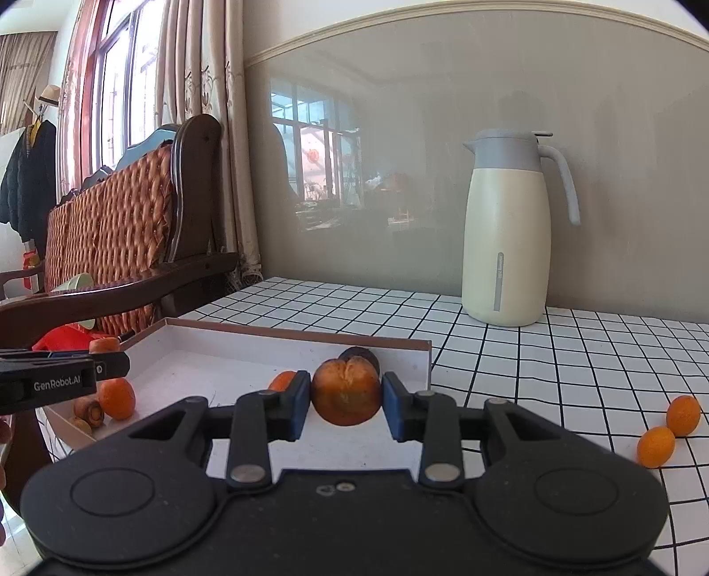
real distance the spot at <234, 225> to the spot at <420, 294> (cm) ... 46.0
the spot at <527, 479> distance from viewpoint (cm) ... 5.0
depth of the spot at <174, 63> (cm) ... 64.3
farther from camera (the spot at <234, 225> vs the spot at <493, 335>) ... spot at <234, 225>
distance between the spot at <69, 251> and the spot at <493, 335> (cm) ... 151.7
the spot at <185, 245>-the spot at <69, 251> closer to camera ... spot at <185, 245>
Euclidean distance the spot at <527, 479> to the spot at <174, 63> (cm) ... 104.2
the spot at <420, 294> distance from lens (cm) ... 57.3
